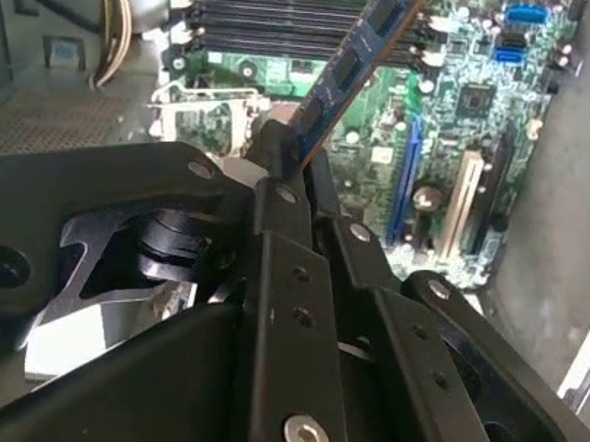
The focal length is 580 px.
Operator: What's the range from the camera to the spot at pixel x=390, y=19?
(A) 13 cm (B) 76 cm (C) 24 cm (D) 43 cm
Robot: (A)
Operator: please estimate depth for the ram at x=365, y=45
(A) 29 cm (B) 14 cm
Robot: (B)
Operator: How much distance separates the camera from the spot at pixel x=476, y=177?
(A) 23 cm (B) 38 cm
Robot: (B)
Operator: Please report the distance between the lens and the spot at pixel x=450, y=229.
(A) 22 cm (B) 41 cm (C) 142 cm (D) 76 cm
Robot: (B)
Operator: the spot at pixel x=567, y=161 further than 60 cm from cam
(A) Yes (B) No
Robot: (B)
